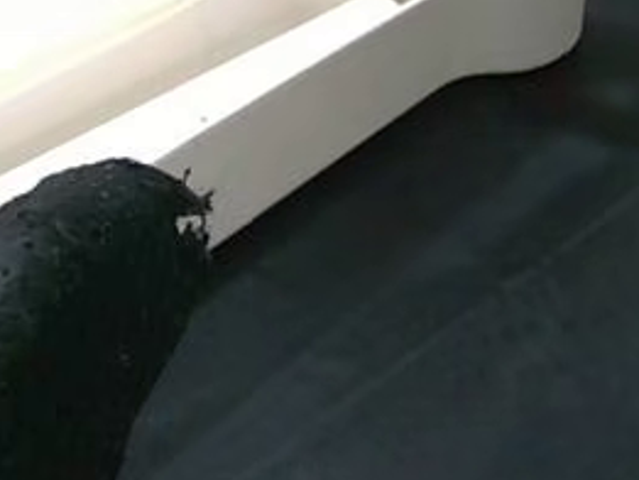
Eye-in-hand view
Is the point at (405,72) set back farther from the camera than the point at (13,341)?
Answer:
yes
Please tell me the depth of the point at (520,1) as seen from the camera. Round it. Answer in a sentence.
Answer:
The camera sees the point at (520,1) at a depth of 10 inches.
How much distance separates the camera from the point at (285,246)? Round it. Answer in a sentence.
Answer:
In this image, the depth of the point at (285,246) is roughly 9 inches.
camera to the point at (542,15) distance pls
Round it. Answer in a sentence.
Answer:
By my estimate, the point at (542,15) is 10 inches from the camera.
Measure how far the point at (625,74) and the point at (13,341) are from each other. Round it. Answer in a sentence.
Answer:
From the point at (625,74) to the point at (13,341) it is 9 inches.
